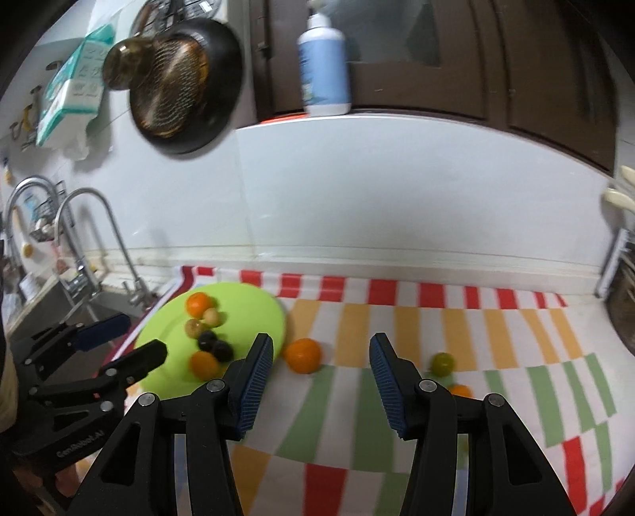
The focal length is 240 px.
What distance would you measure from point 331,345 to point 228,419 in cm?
22.5

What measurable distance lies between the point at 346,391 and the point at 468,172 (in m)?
0.302

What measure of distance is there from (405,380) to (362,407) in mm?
161

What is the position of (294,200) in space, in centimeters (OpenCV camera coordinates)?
(-3.7, -10.0, 32.6)

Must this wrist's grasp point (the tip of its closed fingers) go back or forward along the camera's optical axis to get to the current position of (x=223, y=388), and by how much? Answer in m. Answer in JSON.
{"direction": "back", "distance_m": 0.056}

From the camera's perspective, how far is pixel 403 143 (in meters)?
0.256

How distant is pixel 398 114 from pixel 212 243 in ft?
1.195

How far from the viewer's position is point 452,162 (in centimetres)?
25.4

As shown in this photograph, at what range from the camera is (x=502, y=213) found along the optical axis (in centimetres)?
27.2

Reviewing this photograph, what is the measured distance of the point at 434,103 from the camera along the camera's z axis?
26.5cm

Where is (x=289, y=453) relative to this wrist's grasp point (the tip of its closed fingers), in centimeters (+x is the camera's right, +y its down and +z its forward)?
(-2.9, 12.4, 4.4)

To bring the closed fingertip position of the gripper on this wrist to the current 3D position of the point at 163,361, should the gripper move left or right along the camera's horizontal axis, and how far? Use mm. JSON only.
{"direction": "left", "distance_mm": 103}

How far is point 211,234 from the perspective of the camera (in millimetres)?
385

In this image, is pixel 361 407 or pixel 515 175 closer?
pixel 361 407

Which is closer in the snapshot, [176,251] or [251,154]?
[251,154]

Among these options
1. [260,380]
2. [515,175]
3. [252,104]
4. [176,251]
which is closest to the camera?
[260,380]

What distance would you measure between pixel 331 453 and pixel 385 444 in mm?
49

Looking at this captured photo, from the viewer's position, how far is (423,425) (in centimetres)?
6.2

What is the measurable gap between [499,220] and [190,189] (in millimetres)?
477

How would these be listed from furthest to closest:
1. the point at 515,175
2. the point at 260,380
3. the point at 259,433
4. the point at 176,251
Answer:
the point at 176,251 > the point at 515,175 > the point at 259,433 > the point at 260,380

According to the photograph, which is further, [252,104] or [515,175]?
[252,104]

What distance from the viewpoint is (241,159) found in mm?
302

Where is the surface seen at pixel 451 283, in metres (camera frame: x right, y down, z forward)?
(0.196, 0.016, 0.331)

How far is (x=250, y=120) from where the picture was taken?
30.9 centimetres

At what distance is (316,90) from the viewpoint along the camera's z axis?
0.243 metres

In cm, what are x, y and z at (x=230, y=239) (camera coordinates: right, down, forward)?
(-15.0, -5.6, 38.3)

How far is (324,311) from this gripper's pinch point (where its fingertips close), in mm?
204
